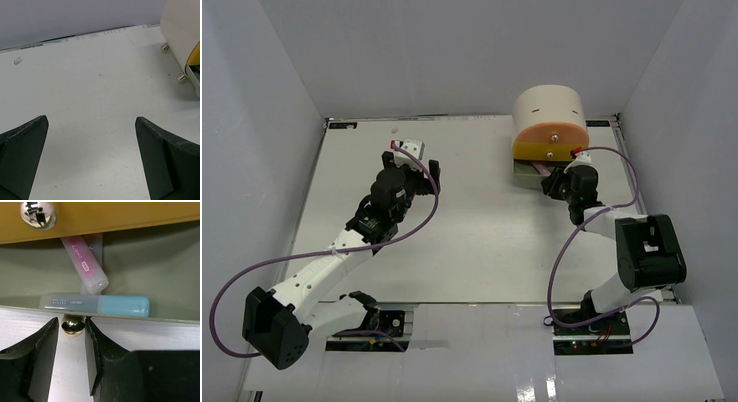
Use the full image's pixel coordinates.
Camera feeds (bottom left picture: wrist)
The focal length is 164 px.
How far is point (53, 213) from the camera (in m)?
0.09
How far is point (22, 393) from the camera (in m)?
0.07
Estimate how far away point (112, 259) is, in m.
0.18
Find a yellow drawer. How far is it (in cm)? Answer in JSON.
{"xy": [111, 218], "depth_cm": 10.0}
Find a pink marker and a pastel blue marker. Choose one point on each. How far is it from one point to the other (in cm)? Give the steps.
Pink marker: pixel (84, 265), depth ~ 16.7 cm
Pastel blue marker: pixel (102, 305), depth ~ 15.8 cm
Gap in the image plane ~ 4.5 cm
Depth gap = 16.7 - 15.8 = 0.9 cm
Total distance = sqrt(gap in the image plane**2 + depth gap**2) = sqrt(4.5**2 + 0.9**2) = 4.6 cm
